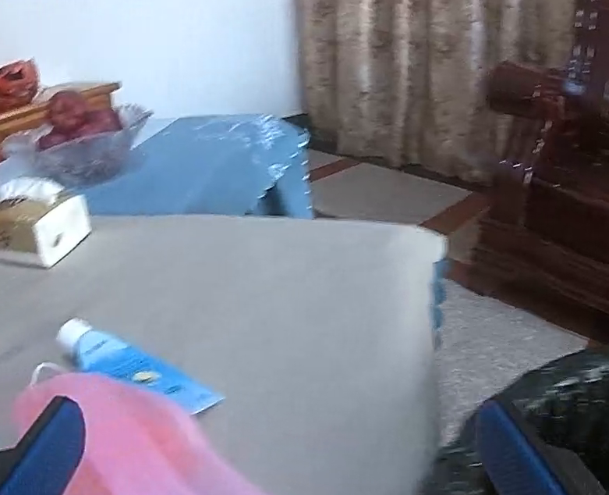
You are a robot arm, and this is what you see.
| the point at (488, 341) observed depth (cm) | 109.7 |
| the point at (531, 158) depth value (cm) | 110.9 |
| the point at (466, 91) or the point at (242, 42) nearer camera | point at (466, 91) |
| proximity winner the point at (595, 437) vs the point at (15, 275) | point at (595, 437) |
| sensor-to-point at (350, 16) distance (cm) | 211.0 |
